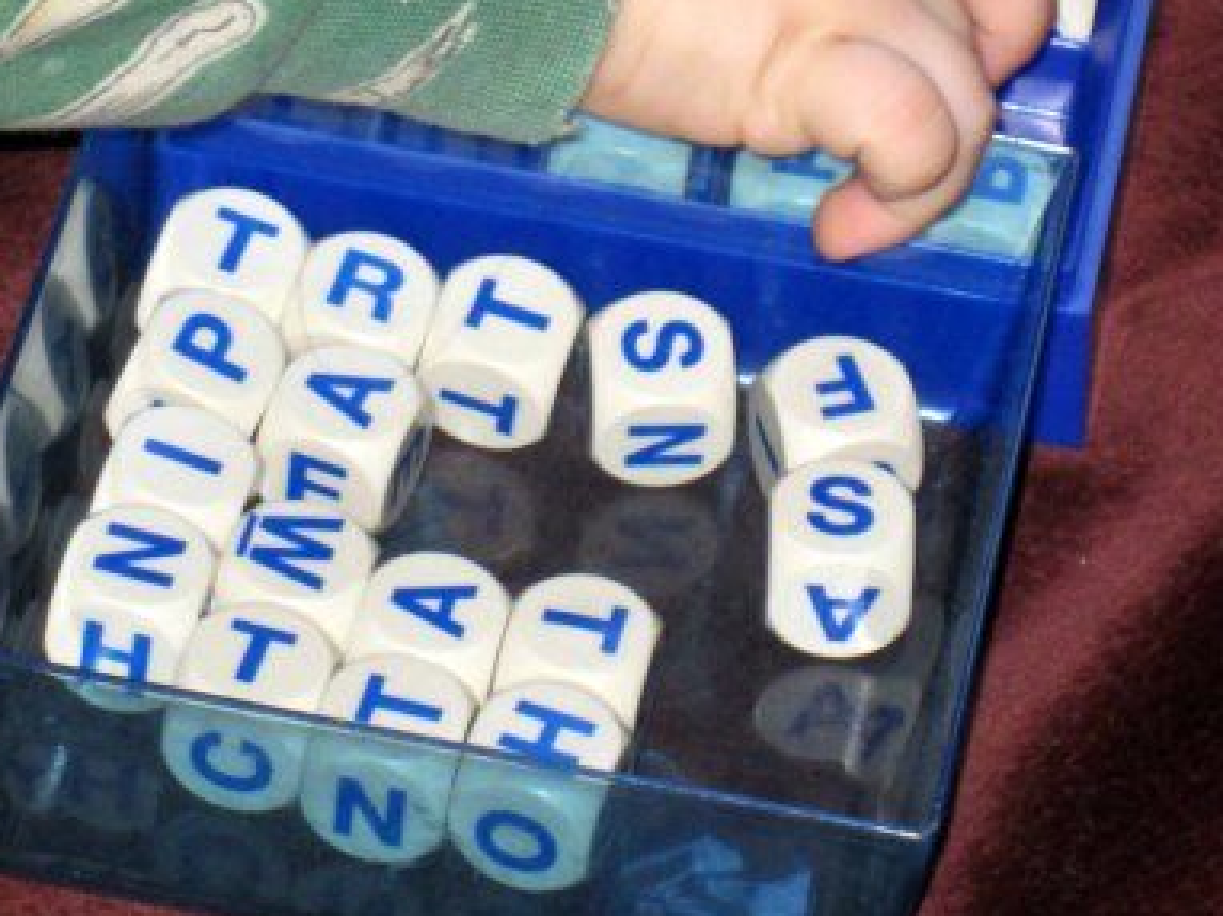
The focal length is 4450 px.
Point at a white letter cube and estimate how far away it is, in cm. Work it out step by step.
Position in the image: (388, 773)
Edge pixels: (363, 859), (411, 661)
Apparent span = √((411 - 363)² + (859 - 661)²) = 204 px
Physical span ≈ 2.1 cm
Distance = focal length · physical span / apparent span = 4450 · 2.1 / 204 = 45.8 cm
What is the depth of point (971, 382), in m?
0.50
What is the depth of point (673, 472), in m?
0.50
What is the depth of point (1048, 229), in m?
0.48
